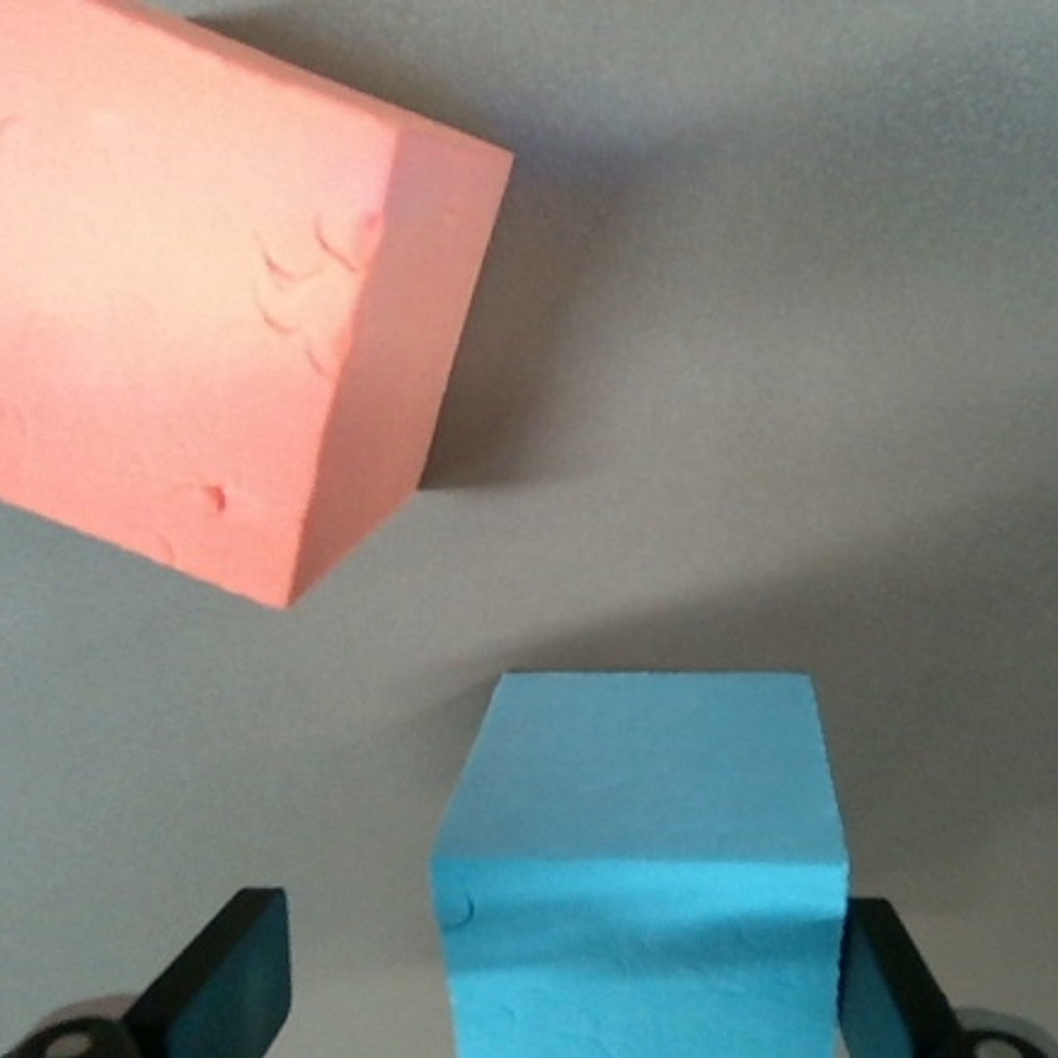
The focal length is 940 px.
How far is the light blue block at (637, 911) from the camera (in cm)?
13.7
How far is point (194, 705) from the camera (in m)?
0.20
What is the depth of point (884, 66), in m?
0.15
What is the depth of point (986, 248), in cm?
15.5
